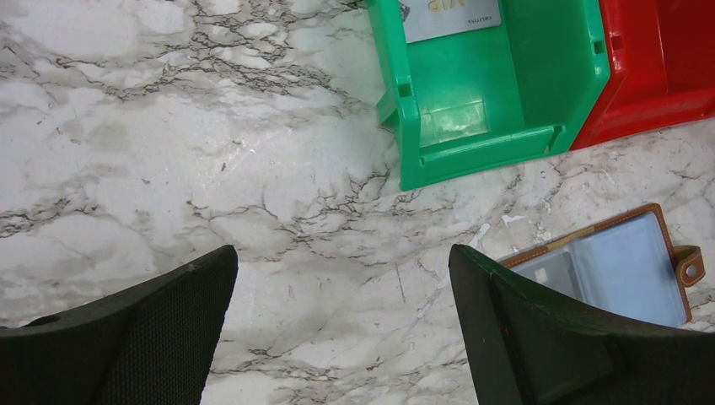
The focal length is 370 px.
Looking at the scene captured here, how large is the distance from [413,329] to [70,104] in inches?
11.67

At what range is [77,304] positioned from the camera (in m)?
0.26

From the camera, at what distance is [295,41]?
0.856 feet

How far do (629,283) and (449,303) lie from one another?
0.14m

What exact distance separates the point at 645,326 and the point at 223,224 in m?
0.25

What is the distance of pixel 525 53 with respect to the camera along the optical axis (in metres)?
0.25

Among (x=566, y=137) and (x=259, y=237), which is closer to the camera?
(x=566, y=137)

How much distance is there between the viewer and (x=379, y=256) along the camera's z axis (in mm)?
278

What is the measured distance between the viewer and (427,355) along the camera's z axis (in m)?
0.29

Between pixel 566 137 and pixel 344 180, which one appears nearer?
pixel 566 137

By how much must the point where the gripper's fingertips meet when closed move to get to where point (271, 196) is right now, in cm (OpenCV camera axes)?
(-5.8, -2.6, 11.8)

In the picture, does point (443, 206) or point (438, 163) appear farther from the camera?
point (443, 206)

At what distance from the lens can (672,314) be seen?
0.29 m

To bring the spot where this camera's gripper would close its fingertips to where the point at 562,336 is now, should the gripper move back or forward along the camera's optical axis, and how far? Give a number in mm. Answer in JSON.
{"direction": "back", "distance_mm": 81}

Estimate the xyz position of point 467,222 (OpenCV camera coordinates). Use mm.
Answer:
(82, 12, 282)

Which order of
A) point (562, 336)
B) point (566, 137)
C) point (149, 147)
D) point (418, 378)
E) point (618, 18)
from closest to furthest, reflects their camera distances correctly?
point (562, 336) < point (618, 18) < point (566, 137) < point (149, 147) < point (418, 378)

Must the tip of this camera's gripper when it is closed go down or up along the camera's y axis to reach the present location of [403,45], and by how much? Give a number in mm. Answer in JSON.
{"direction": "up", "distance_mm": 102}

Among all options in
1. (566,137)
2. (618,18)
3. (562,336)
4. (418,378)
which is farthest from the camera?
(418,378)

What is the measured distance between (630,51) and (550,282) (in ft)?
0.62

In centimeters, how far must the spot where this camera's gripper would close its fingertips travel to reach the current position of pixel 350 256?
12.8

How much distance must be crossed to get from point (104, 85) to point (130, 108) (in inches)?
0.88

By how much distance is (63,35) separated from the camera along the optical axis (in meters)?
0.25

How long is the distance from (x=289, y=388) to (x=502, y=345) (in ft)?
0.75

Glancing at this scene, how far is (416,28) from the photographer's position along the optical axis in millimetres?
261

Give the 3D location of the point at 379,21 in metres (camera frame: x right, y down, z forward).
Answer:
(0.010, -0.103, 0.201)

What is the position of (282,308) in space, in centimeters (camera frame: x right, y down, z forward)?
(-5.9, 7.6, 27.4)

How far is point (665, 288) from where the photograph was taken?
0.942 ft
